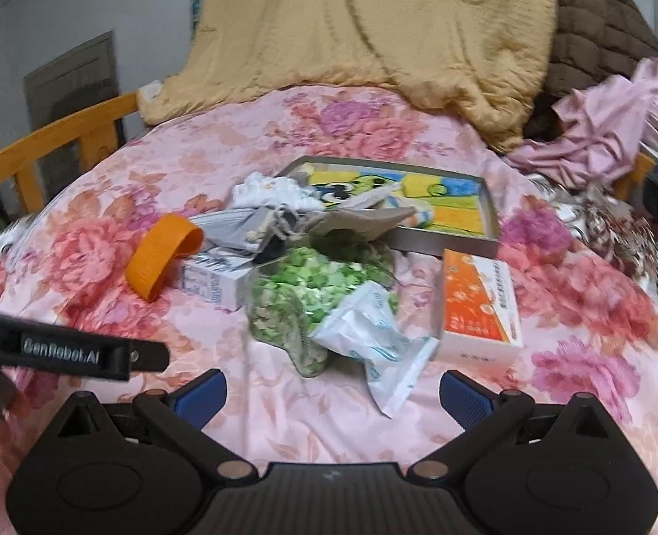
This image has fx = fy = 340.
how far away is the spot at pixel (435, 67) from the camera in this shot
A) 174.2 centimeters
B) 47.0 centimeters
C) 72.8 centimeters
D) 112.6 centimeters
C

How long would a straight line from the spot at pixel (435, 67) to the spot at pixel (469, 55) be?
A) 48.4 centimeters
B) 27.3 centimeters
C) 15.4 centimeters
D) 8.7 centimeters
C

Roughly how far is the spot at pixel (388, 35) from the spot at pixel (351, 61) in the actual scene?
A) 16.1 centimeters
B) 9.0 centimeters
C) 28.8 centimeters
A

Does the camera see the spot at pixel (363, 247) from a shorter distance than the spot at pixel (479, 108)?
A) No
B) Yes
B

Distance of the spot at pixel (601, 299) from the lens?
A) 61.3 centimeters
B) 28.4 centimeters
B

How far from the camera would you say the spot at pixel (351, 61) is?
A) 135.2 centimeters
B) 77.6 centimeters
B

